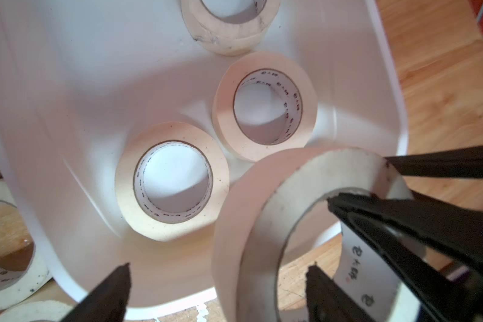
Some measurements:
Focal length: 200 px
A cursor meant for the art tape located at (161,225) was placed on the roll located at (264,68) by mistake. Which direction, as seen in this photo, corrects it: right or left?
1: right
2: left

2

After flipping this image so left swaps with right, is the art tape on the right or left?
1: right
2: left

1

